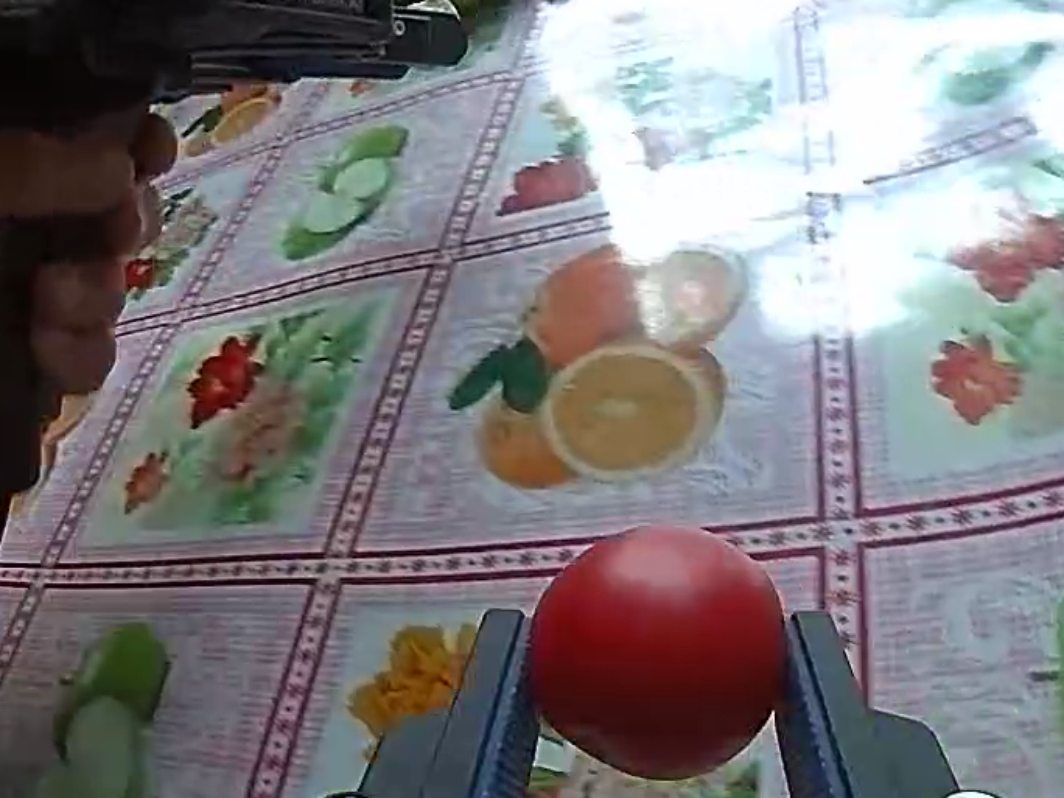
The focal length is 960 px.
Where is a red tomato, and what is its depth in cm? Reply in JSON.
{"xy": [655, 637], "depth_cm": 10.3}
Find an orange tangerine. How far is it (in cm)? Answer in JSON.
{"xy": [629, 411], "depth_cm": 23.7}
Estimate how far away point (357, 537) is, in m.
0.234
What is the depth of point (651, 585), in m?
0.107
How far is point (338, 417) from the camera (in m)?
0.271
